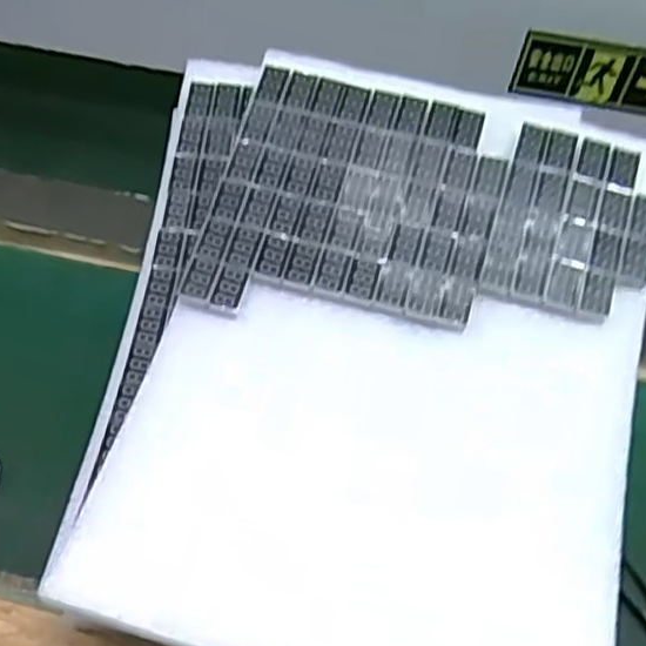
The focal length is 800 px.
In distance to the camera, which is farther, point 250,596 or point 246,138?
point 246,138

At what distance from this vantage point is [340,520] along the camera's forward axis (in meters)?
0.336

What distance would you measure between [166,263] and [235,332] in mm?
63

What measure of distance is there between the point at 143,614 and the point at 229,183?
22.2 centimetres

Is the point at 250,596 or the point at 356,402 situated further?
the point at 356,402

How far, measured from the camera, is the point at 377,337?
391mm

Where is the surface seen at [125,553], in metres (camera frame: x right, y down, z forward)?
(-0.078, 0.091, 0.304)

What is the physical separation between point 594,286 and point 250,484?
19.7 cm

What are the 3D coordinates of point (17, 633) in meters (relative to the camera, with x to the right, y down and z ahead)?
(-0.135, 0.137, 0.330)

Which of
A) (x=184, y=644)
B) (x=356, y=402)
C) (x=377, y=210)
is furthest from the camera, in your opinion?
(x=377, y=210)

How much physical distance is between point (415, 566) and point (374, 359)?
0.333 feet

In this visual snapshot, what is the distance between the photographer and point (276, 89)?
442 mm

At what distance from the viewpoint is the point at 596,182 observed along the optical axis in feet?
1.418

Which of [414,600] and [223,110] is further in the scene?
[223,110]

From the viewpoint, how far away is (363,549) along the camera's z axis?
0.329 metres

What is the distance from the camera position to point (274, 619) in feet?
0.983

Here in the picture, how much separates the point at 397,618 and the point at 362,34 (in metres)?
1.558

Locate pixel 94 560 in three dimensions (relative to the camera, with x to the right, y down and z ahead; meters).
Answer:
(-0.090, 0.093, 0.300)

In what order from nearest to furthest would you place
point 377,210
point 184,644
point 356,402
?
point 184,644, point 356,402, point 377,210

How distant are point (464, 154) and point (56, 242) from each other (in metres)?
0.263

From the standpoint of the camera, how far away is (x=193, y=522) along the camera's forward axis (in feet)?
1.043

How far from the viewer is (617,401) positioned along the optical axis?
0.385 m

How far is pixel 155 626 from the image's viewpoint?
0.290 meters
